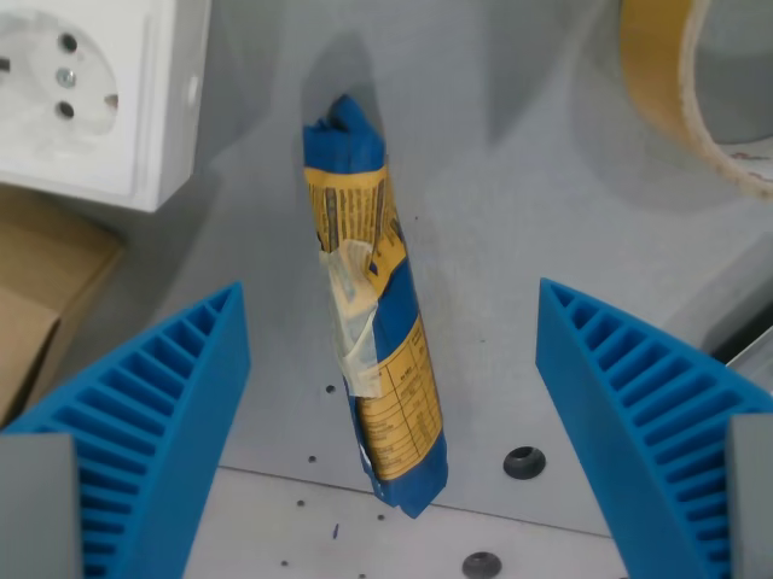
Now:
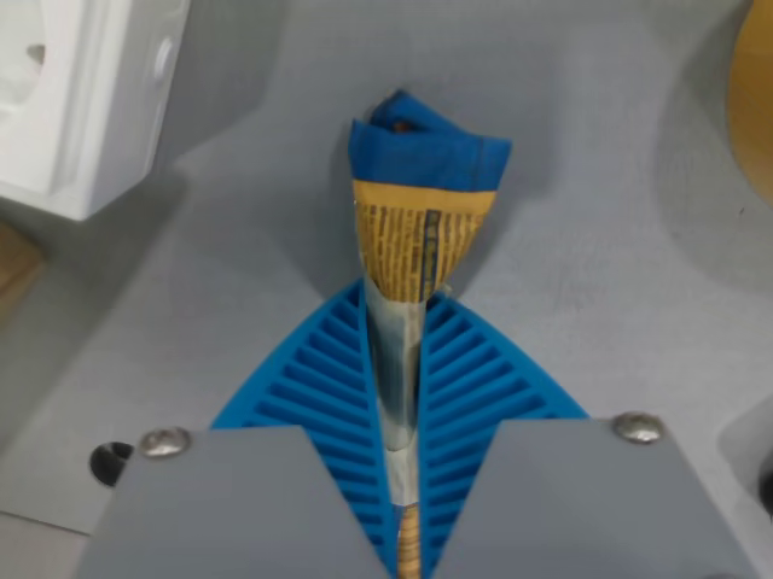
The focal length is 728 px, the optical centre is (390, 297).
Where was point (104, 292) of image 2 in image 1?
[169, 268]
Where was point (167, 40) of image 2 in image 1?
[194, 77]
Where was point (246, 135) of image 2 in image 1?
[260, 137]
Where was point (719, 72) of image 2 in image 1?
[607, 44]
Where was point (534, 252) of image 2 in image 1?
[488, 199]
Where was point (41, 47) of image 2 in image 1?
[114, 96]
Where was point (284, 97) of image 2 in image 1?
[283, 105]
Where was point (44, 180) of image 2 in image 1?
[126, 185]
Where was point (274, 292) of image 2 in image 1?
[295, 253]
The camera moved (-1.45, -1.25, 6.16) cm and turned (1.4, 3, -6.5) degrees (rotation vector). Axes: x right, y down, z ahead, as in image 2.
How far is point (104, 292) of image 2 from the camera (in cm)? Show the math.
In image 1: (169, 268)
Lens distortion: small
Corrected for the turn = (169, 268) rotated by (-1.4, -3, 6.5) degrees = (131, 258)
Shift in y = 258 - 292 = -34 px
Pixels from centre = 258 - 297 = -39 px
Depth = (focal length * move down - pixels from centre * move ahead) / shift = (728 * (-1.25) - (-39) * 6.16) / (-34) = (-910 - (-240.24)) / (-34) = -669.76 / (-34) = 19.7 cm
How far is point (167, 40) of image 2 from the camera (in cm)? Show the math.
In image 1: (194, 77)
Lens distortion: small
Corrected for the turn = (194, 77) rotated by (-1.4, -3, 6.5) degrees = (180, 70)
Shift in y = 70 - 40 = 30 px
Pixels from centre = 70 - 297 = -227 px
Depth = (focal length * move down - pixels from centre * move ahead) / shift = (728 * (-1.25) - (-227) * 6.16) / 30 = (-910 - (-1398.32)) / 30 = 488.32 / 30 = 16.3 cm
